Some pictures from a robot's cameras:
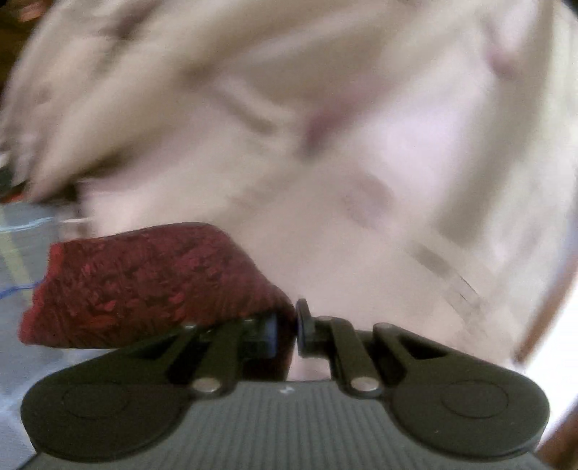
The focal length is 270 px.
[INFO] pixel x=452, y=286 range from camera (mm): 321
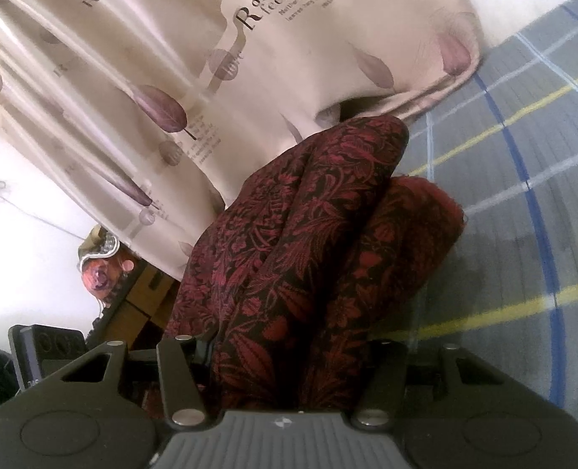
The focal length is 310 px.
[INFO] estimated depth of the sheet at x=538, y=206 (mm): 169
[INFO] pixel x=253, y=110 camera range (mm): 658
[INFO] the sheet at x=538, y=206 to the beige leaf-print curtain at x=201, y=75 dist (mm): 675
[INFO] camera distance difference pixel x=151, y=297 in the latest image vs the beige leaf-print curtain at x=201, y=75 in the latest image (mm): 614
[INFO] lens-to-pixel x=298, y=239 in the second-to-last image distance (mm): 426
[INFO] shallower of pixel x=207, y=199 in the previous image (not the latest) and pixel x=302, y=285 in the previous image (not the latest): pixel x=207, y=199 in the previous image (not the latest)
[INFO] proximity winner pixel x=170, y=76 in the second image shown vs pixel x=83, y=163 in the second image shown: pixel x=170, y=76 in the second image shown
